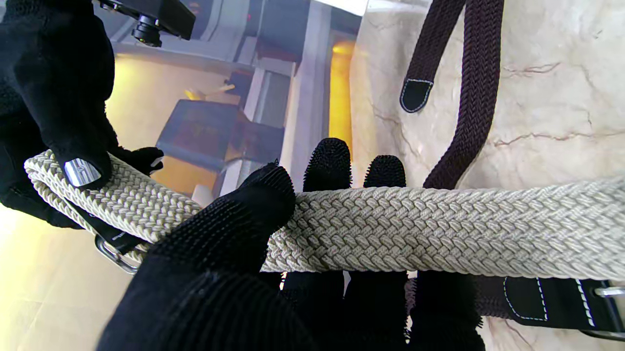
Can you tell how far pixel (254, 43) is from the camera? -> about 78.6 cm
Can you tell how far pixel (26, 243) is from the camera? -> about 40.0 cm
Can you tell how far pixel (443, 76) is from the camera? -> about 28.1 cm
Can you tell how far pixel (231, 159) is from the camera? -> about 56.2 cm
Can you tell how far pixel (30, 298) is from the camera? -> about 36.6 cm
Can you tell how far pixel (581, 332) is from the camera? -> about 12.6 cm
